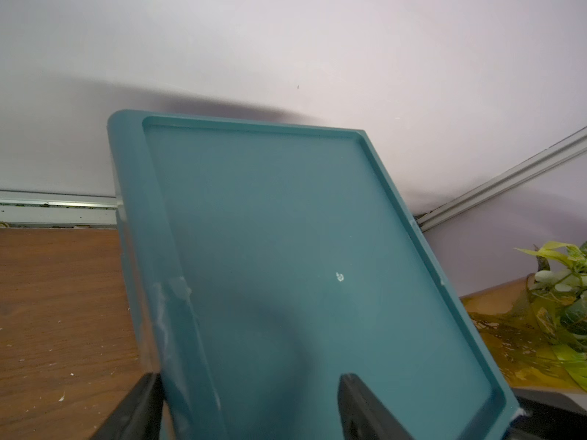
The chest @ (288, 228): offset from the fingertips, in the hand frame? Answer: 0.017 m to the right, 0.025 m up and 0.064 m forward to get there.
